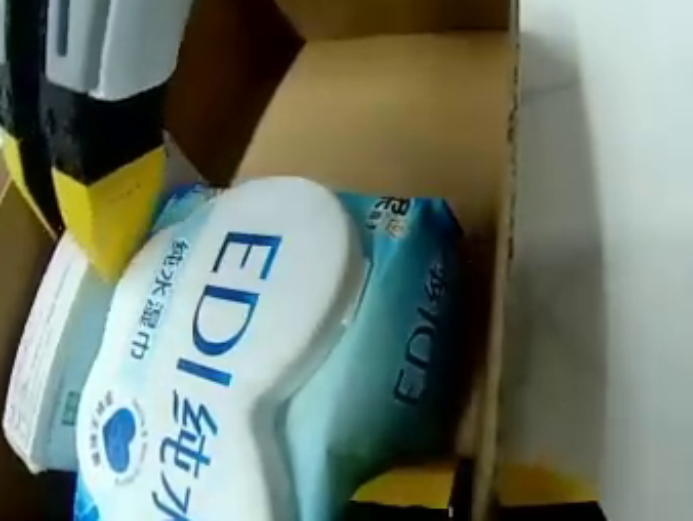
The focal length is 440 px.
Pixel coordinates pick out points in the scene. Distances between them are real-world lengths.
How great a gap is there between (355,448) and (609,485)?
0.079 metres

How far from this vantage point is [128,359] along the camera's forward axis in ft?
0.327

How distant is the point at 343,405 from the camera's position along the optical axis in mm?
85

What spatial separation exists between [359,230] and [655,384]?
0.331 ft

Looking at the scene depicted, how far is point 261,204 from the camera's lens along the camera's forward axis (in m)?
0.107

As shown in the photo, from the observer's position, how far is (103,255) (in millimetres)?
102

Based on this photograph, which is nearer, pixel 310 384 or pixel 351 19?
pixel 310 384

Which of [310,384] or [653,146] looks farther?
[653,146]

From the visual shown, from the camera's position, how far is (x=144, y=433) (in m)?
0.088

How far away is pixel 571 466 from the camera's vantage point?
0.342 feet

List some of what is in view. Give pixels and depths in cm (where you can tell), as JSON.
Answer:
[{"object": "wipes pack", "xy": [232, 368], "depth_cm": 8.7}, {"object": "box wall", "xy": [503, 183]}]

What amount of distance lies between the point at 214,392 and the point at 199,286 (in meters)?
0.027

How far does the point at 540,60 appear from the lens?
18.1cm

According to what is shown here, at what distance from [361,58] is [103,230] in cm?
17.0

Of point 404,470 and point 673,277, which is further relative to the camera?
point 673,277

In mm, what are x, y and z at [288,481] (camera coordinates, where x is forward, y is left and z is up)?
(78, 14, -43)

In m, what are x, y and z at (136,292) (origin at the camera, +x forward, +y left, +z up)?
(0.109, 0.059, -0.008)

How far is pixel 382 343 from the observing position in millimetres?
92
